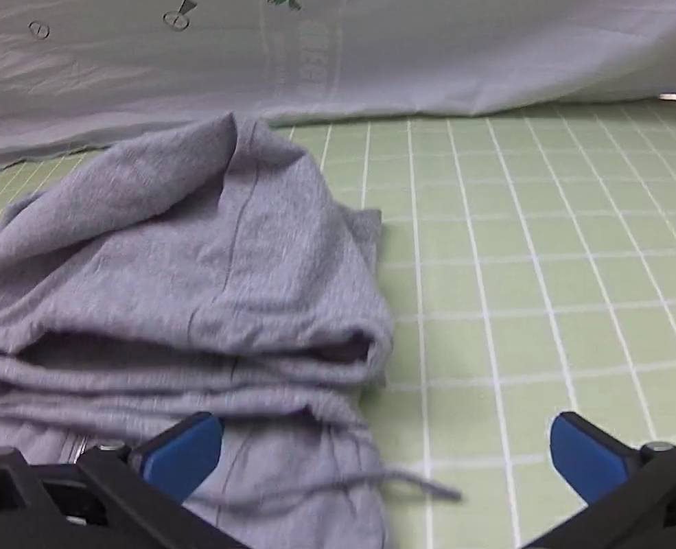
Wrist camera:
Input: Depth to the drawstring near [428, 486], please. Measure in cm. Answer in JSON.
Output: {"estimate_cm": 21.0}
Input: Which one's further back, the spot at pixel [390, 189] or the spot at pixel [51, 47]? Answer in JSON.
Output: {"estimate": "spot at pixel [51, 47]"}
Input: How much is the distance from the drawstring near [428, 486] to the spot at pixel [44, 161] (cm)? Answer in JSON.
Output: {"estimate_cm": 60.5}
Input: Would you say the spot at pixel [181, 173] or the spot at pixel [44, 161] is farther from the camera? Answer in JSON.
Output: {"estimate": "spot at pixel [44, 161]"}
